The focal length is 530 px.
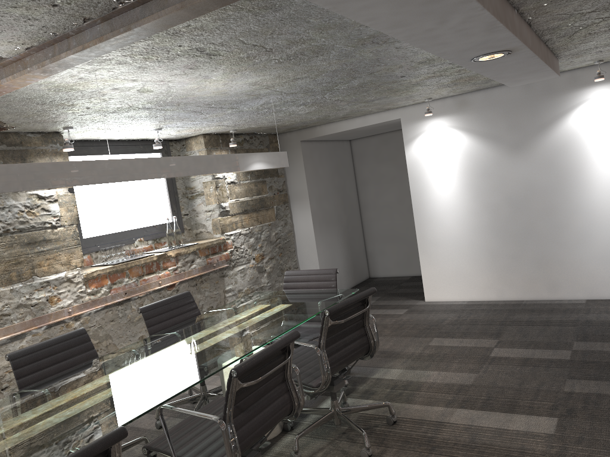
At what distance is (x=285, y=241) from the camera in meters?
6.41

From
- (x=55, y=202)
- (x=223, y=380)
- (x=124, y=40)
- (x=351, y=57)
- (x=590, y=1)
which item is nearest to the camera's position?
(x=124, y=40)

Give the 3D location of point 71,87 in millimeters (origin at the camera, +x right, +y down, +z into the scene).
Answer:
(-1192, -721, 2692)

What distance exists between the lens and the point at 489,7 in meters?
1.98

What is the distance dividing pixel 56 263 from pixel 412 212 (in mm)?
4713

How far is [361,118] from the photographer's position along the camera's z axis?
19.5ft

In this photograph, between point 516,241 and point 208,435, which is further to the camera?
point 516,241

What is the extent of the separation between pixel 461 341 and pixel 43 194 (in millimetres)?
3459

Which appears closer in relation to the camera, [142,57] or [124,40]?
[124,40]

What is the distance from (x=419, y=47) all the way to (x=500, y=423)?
2.07 meters

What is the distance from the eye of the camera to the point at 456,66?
3772mm

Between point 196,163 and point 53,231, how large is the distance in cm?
155

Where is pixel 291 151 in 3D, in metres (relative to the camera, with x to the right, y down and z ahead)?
(-0.17, -0.95, 6.48)

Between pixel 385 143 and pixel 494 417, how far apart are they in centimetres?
480

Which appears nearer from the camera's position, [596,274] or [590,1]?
[590,1]

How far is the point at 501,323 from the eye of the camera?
470 centimetres

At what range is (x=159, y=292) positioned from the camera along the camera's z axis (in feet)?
15.3

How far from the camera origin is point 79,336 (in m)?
3.12

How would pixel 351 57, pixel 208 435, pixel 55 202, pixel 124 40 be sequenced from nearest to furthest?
pixel 124 40 → pixel 208 435 → pixel 351 57 → pixel 55 202

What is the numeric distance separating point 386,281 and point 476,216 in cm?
214

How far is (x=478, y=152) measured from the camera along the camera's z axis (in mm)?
5338

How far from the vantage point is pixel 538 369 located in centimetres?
360

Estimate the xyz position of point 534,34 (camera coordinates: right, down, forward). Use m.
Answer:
(1.31, -1.11, 3.01)
